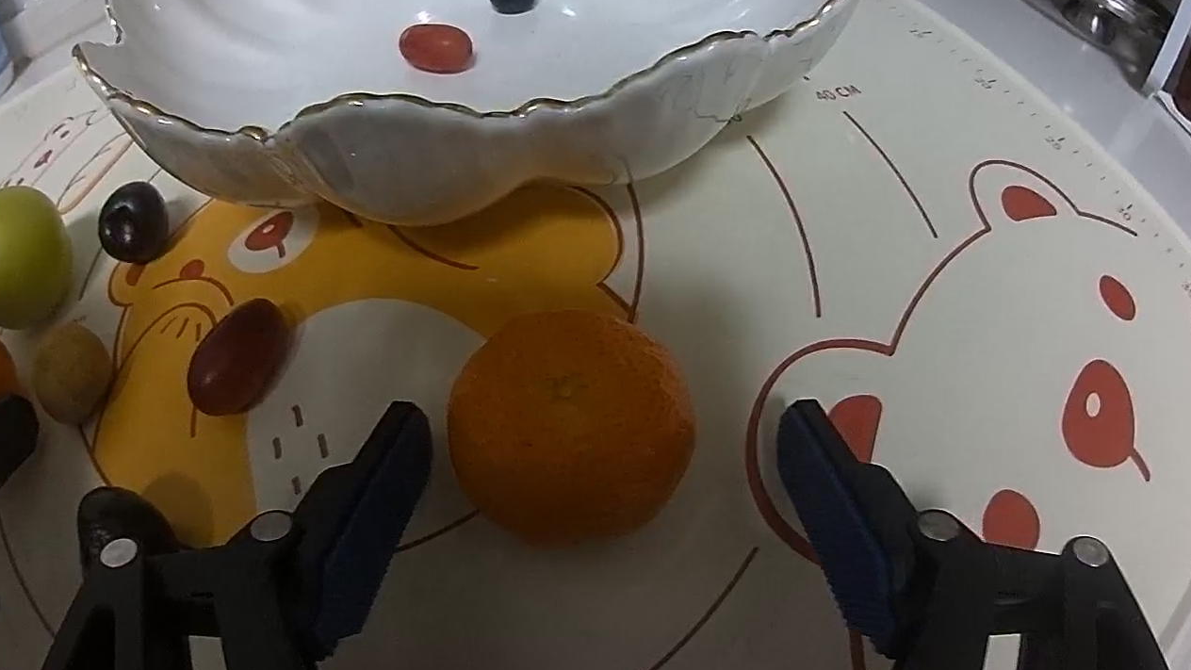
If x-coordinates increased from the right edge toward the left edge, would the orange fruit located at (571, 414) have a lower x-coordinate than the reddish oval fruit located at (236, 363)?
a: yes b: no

a

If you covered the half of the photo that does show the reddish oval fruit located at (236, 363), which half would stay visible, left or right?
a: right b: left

a

